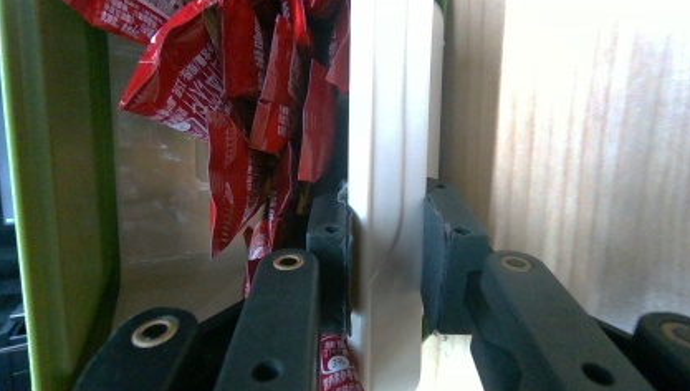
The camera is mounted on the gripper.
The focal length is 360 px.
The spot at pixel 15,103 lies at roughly 7.6 centimeters from the camera.
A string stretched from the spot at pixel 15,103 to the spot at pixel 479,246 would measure 10.1 centimeters.
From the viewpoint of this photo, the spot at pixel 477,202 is 13.2 centimeters away.
